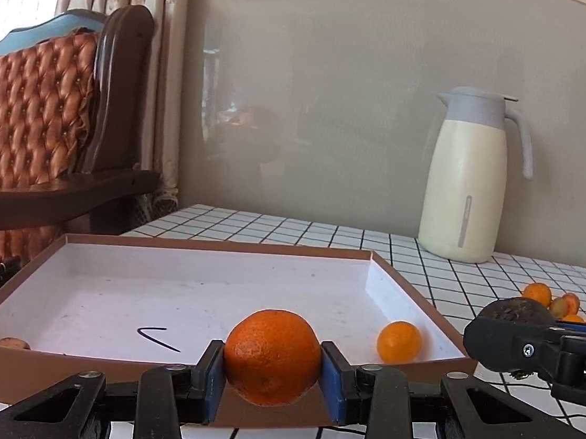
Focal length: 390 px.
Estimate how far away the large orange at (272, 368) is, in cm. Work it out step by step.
Actual size ≈ 3.5 cm
Edge pixels: (272, 309), (272, 406)
Size in the image = 406 - 309 = 97 px
Depth = focal length × actual size / size in the image = 390 × 3.5 / 97 = 14.1 cm
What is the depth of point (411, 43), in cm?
60.3
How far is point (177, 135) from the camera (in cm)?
74.4
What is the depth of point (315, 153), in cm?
70.8
